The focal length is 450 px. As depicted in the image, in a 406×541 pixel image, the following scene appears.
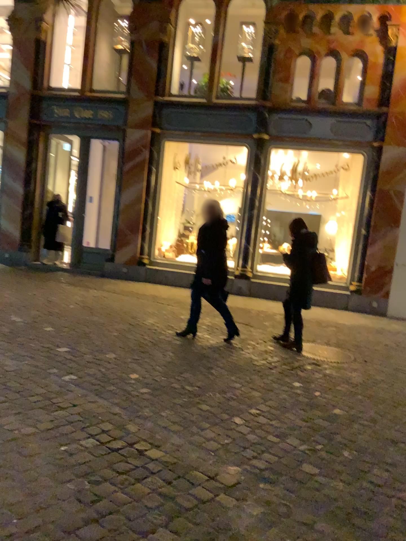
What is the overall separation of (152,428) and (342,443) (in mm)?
1198

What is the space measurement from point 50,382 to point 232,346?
6.63 ft

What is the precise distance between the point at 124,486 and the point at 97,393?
45.6 inches

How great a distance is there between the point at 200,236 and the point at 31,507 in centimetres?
327

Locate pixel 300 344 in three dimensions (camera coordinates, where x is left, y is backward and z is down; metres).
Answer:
(-1.08, -4.97, 0.88)

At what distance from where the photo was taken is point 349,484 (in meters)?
2.39

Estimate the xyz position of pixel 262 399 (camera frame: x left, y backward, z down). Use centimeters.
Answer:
(-46, -341, 102)

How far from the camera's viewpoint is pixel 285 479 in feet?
7.79

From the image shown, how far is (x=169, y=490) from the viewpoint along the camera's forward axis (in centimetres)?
216

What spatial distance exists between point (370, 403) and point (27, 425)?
8.26 feet

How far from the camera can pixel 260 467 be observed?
2.47 metres

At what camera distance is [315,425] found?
10.0 ft

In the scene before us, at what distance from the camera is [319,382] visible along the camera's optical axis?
3.90m

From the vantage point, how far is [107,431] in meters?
2.67

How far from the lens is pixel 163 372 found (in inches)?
151

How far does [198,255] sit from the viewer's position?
480cm

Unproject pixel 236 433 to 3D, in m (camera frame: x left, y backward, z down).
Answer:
(-0.22, -2.84, 1.07)
